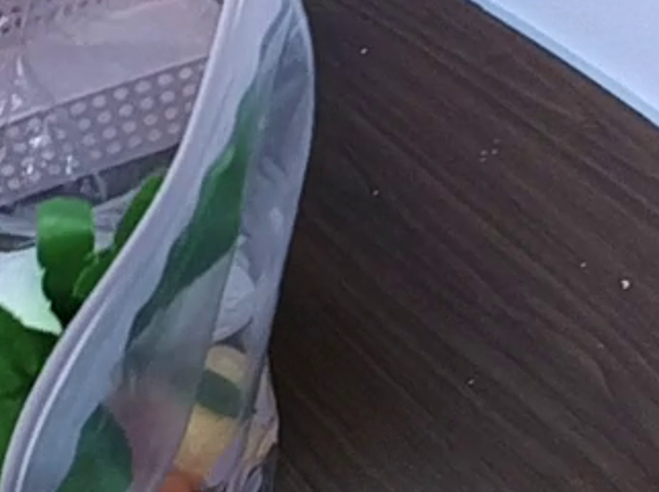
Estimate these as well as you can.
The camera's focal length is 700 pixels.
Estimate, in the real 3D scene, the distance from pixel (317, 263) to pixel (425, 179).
106 mm

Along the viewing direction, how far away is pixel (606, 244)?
461 mm

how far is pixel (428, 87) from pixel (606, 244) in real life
187 mm

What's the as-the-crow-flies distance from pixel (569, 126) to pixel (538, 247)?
128 mm

